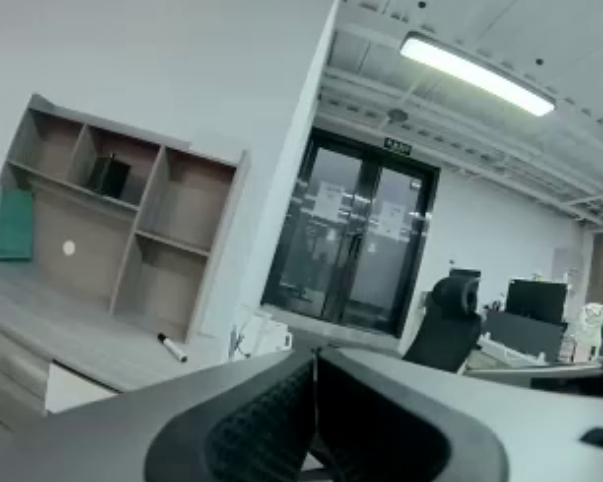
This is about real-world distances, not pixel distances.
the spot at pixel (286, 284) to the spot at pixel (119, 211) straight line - 2.7 meters
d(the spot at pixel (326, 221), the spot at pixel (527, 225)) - 3.0 meters
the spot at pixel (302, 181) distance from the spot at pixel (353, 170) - 0.7 meters
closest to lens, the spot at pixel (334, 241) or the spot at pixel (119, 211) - The spot at pixel (119, 211)
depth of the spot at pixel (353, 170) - 3.6 meters
